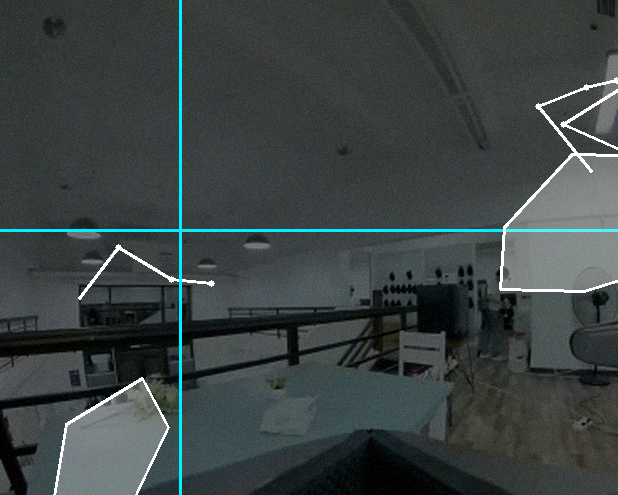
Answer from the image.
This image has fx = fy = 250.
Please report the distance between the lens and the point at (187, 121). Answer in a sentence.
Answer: The distance from the camera to the point at (187, 121) is 3.38 meters.
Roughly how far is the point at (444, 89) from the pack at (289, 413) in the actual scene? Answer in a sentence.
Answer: The straight-line distance between the point at (444, 89) and the pack at (289, 413) is 3.17 meters.
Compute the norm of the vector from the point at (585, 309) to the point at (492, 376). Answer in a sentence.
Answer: The straight-line distance between the point at (585, 309) and the point at (492, 376) is 1.57 meters.
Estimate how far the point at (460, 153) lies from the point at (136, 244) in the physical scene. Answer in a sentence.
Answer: The estimated distance from the point at (460, 153) to the point at (136, 244) is 6.92 meters.
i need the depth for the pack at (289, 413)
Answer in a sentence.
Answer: The distance between the lens and the pack at (289, 413) is 0.56 meters.
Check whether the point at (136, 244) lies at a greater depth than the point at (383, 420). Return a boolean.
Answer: true
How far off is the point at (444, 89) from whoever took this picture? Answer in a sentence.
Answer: Relative to the camera, the point at (444, 89) sits at a depth of 2.37 meters.
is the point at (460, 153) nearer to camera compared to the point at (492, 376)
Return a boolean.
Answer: false
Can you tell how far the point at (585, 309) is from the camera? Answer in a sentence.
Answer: The distance from the camera to the point at (585, 309) comes out to 1.96 meters.
